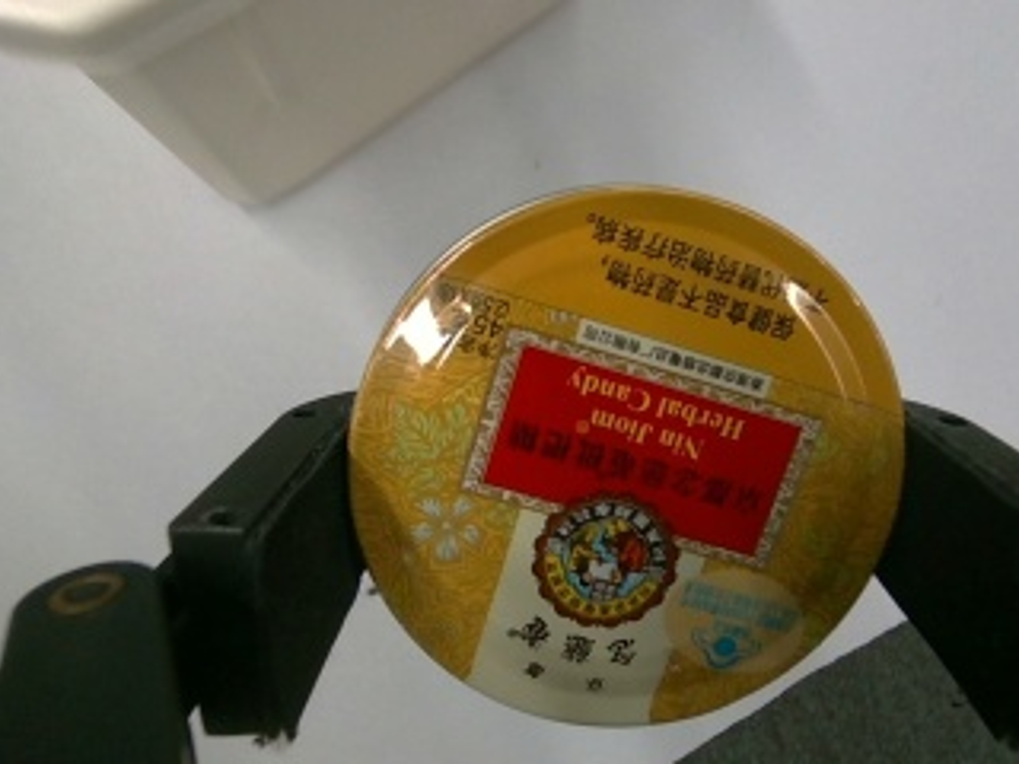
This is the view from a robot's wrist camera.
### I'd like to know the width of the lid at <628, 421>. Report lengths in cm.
6.8 centimetres.

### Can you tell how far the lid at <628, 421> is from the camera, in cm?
8.2 centimetres.

